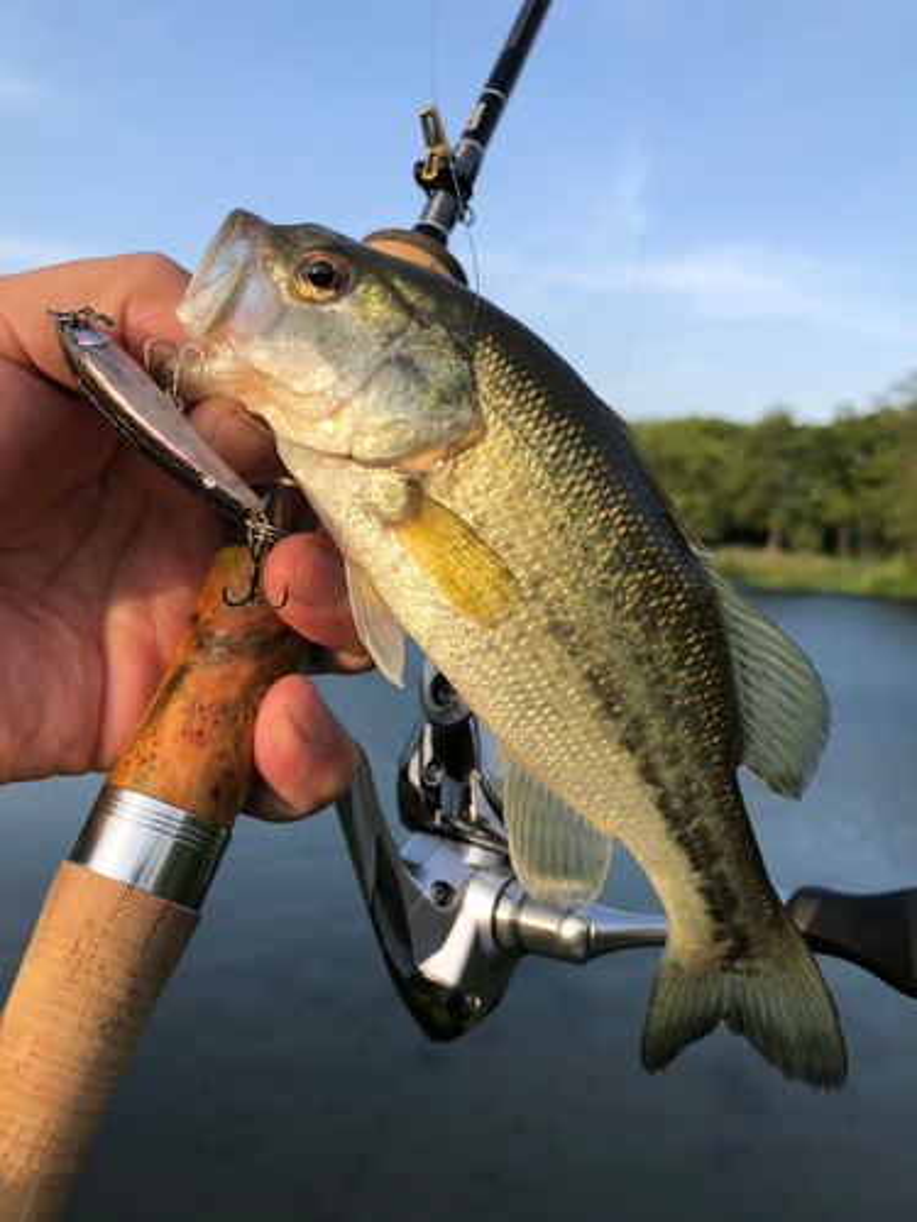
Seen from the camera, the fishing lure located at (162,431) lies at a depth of 16.0 cm.
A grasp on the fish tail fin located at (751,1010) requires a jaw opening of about 3.6 cm.
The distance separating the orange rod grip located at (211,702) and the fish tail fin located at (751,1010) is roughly 12.0 cm.
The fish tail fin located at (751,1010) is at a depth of 19.8 cm.
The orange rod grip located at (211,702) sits 18.6 cm from the camera.
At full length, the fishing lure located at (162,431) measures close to 5.9 cm.
